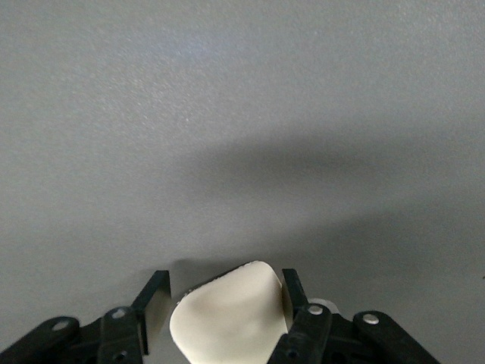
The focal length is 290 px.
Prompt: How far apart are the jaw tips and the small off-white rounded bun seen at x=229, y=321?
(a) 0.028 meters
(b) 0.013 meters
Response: a

